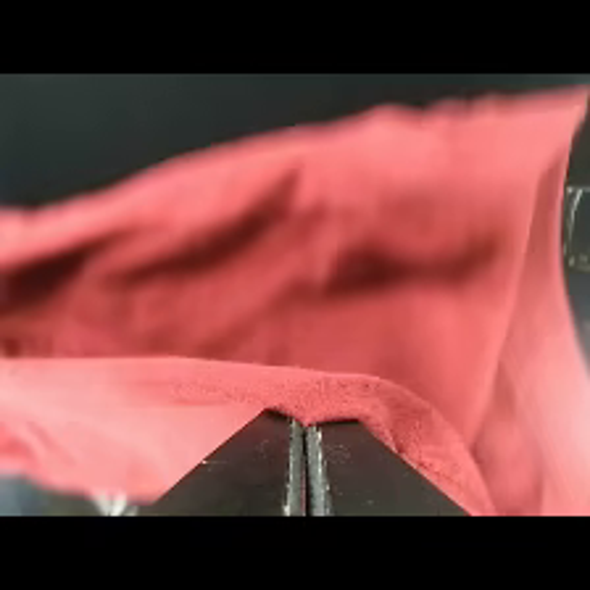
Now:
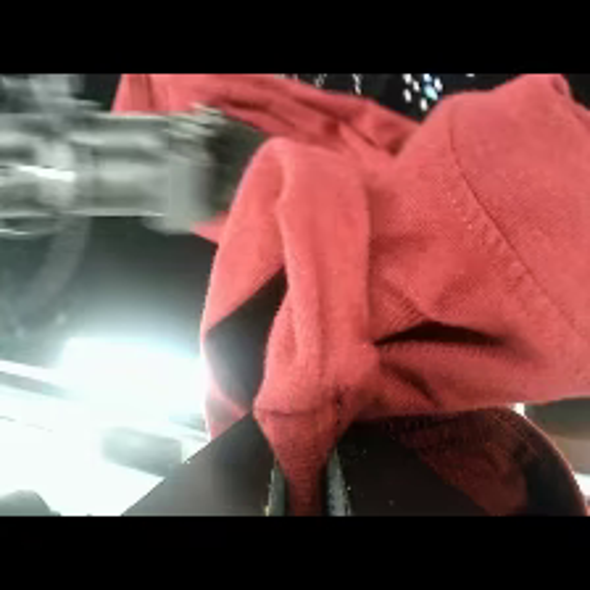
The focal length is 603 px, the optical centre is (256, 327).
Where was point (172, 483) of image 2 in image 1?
on the gripper
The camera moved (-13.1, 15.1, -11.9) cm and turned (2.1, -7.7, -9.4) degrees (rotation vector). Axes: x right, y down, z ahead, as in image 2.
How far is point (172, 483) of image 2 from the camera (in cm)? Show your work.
Match in image 1: it moves with the camera, so can't triangulate
Depth ~ 11.5 cm
